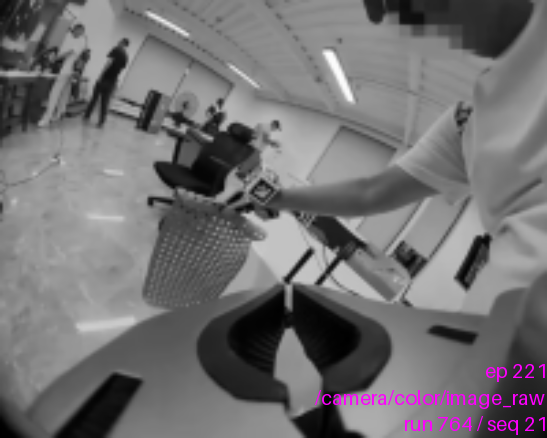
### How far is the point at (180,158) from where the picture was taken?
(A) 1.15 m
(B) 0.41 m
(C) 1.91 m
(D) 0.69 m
(C) 1.91 m

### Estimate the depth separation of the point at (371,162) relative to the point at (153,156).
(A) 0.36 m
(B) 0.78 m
(B) 0.78 m

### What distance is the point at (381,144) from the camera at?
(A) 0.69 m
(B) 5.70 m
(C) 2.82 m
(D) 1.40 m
(C) 2.82 m

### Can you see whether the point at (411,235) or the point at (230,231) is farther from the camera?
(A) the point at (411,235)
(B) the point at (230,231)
(A) the point at (411,235)

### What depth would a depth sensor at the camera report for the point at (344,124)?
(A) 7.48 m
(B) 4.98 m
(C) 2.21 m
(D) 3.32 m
(D) 3.32 m

